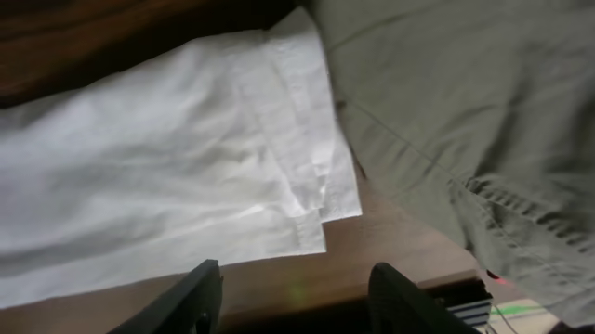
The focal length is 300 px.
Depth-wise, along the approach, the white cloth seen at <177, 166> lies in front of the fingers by 109 mm.
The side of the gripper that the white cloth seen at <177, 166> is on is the left.
